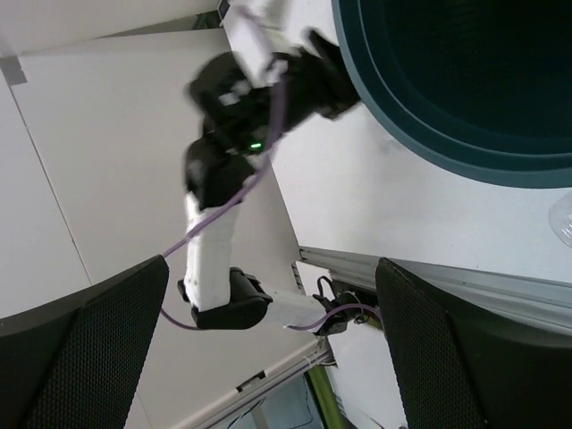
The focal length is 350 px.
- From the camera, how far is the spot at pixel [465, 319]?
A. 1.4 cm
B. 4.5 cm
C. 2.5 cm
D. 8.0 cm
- D. 8.0 cm
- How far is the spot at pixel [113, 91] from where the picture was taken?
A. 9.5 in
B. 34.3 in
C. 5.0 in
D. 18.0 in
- B. 34.3 in
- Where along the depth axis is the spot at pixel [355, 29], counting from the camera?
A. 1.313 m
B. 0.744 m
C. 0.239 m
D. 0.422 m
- C. 0.239 m
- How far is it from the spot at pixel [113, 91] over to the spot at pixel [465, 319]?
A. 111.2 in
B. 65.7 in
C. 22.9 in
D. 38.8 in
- D. 38.8 in
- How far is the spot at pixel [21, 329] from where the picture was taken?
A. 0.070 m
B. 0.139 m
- A. 0.070 m
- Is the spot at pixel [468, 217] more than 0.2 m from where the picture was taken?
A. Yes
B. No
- A. Yes
